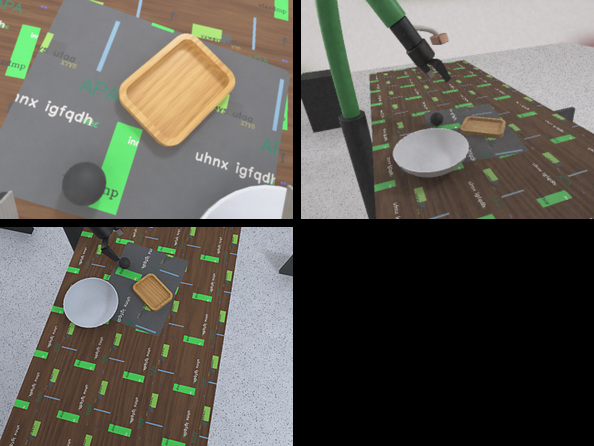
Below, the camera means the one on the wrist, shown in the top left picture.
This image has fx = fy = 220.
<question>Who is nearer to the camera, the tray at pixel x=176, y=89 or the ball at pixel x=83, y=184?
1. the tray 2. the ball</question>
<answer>2</answer>
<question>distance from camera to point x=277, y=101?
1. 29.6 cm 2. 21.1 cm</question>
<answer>1</answer>
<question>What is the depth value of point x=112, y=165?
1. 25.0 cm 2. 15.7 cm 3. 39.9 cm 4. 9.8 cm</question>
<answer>1</answer>
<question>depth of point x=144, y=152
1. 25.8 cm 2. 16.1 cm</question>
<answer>1</answer>
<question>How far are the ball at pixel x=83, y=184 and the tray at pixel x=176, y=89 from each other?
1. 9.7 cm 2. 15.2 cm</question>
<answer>2</answer>
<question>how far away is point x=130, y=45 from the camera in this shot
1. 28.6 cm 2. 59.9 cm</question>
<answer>1</answer>
